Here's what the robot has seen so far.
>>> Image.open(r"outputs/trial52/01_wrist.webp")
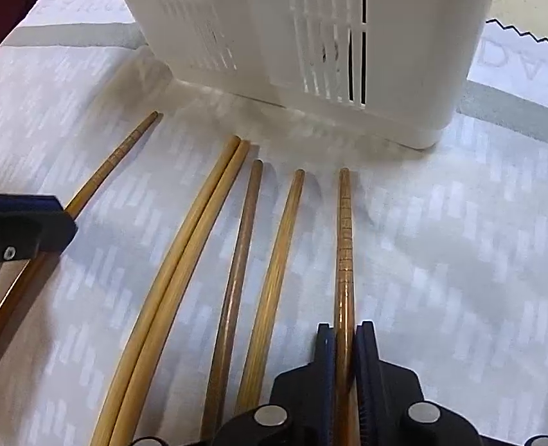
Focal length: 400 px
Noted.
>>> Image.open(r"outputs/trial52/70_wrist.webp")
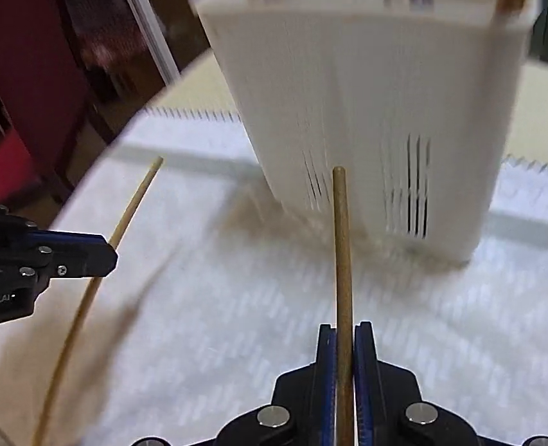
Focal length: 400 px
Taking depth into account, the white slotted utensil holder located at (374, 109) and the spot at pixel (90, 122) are 1.384 m apart.
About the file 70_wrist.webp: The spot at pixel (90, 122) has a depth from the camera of 1.296 m.
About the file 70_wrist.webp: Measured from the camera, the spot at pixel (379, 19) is 0.118 m away.
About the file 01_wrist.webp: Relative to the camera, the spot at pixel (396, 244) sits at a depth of 0.134 m.
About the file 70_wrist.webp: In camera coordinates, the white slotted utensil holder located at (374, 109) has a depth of 0.154 m.
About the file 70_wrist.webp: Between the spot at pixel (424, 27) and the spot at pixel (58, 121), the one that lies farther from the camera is the spot at pixel (58, 121).
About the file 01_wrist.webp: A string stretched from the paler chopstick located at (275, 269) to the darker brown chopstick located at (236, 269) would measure 0.014 m.
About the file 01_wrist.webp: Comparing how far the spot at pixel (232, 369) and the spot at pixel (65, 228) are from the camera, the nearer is the spot at pixel (232, 369).
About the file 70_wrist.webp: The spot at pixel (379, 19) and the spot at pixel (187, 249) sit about 0.210 m from each other.
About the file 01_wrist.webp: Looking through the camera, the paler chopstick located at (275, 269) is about 0.138 m away.
